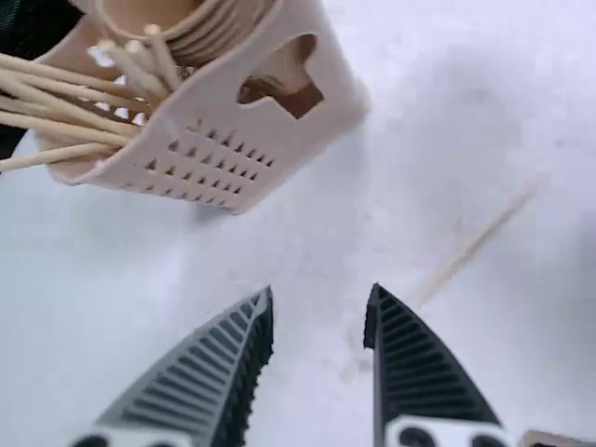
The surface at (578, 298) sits 25.2 centimeters from the camera.
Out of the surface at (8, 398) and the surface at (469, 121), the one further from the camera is the surface at (8, 398).
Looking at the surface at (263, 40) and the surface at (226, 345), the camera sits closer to the surface at (226, 345).
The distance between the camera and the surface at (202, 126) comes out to 21.3 centimeters.
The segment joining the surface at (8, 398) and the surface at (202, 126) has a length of 40.4 centimeters.
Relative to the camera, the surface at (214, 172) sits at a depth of 26.0 centimeters.
